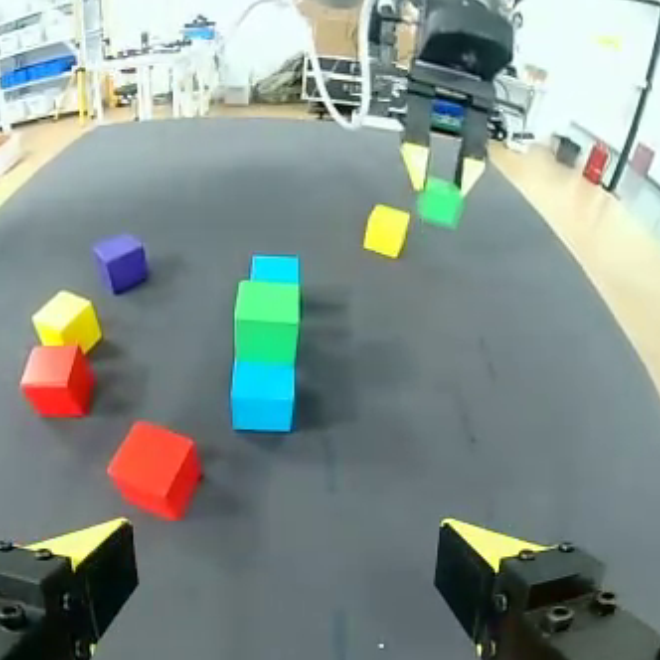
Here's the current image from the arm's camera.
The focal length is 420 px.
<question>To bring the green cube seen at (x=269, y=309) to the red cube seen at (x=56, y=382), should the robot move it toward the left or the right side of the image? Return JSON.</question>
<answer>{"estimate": "left"}</answer>
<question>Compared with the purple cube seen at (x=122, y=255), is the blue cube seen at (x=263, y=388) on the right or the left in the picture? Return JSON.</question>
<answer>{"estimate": "right"}</answer>
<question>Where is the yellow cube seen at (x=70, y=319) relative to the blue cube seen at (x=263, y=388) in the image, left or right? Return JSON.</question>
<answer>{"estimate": "left"}</answer>
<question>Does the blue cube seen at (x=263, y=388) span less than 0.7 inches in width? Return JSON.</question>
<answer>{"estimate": false}</answer>
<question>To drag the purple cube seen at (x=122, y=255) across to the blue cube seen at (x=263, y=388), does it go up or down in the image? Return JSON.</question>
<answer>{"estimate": "down"}</answer>
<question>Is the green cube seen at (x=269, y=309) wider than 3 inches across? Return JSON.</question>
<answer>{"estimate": false}</answer>
